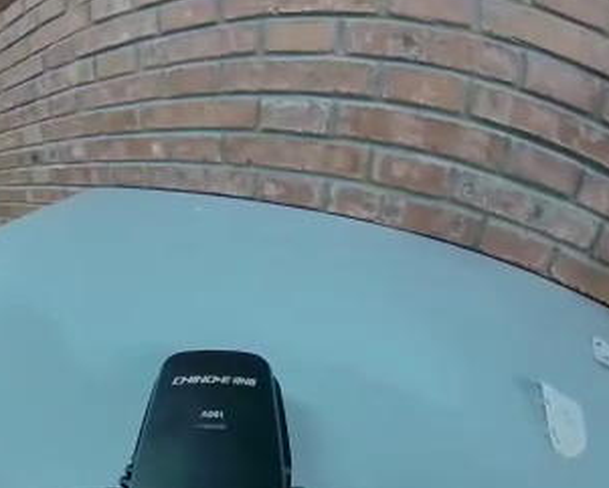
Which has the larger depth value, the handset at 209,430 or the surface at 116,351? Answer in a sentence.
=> Seen from the camera, of the handset at 209,430 and the surface at 116,351 the further one is the surface at 116,351.
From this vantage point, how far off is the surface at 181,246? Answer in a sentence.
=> The distance between the lens and the surface at 181,246 is 36.1 centimeters.
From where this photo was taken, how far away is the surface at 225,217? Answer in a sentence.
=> The z-distance from the camera to the surface at 225,217 is 47.0 centimeters.
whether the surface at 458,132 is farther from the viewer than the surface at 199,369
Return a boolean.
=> true
